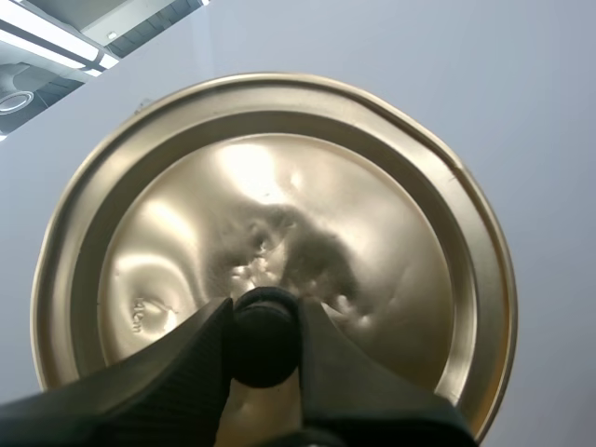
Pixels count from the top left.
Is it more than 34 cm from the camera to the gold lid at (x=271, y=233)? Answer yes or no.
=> no
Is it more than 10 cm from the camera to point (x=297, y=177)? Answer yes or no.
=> yes
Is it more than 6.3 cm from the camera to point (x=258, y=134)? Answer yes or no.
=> yes
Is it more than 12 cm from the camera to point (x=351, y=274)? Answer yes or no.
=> yes
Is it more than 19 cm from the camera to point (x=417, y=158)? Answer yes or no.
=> no
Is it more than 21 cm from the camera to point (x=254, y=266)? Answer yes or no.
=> no
